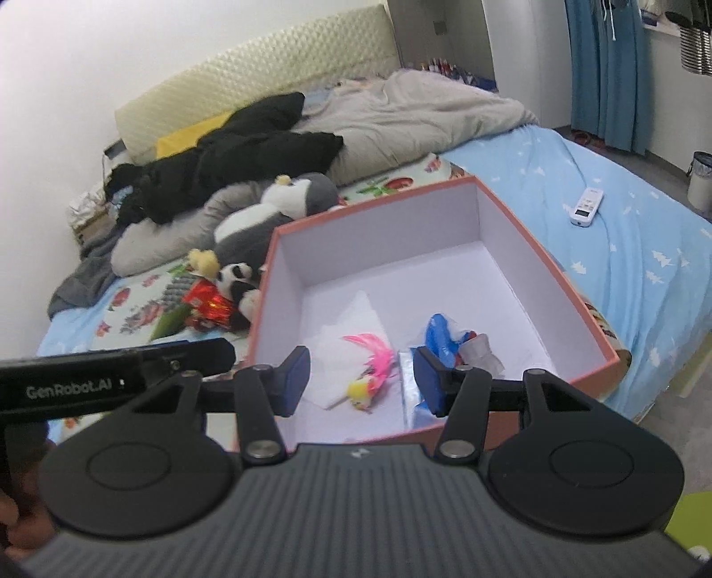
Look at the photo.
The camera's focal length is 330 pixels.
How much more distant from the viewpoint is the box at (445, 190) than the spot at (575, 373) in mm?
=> Around 197 mm deeper.
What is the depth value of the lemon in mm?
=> This image doesn't seem to have a lemon in it.
